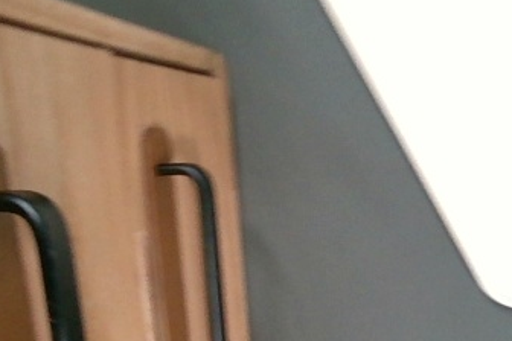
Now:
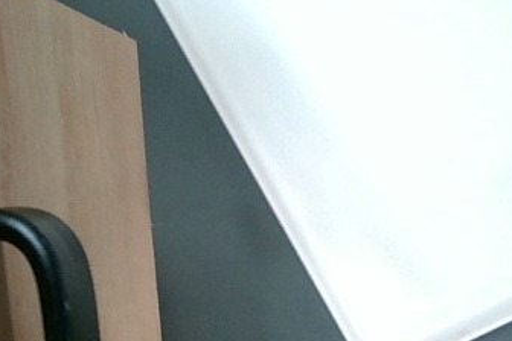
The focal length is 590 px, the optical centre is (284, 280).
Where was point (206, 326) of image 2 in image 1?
[344, 273]
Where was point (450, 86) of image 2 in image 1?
out of view
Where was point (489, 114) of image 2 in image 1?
out of view
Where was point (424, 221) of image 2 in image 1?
out of view
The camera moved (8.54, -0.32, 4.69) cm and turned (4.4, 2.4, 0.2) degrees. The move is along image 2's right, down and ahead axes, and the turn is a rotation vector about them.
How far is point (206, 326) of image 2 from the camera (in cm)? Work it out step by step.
Match in image 1: (344, 273)
Lens distortion: small
With the camera's turn undone = (344, 273) rotated by (-4.4, -2.4, -0.2) degrees = (319, 318)
Parallax in x = 319 - 206 = 113 px
Pixels from centre = 319 - 284 = 35 px
Depth = (focal length × move right - pixels from centre × move ahead) / parallax = (590 × 8.54 - 35 × 4.69) / 113 = (5038.6 - 164.15) / 113 = 4874.45 / 113 = 43.1 cm
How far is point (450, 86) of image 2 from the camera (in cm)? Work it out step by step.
Match in image 1: out of view, so can't triangulate
Estimated depth ≈ 35.2 cm
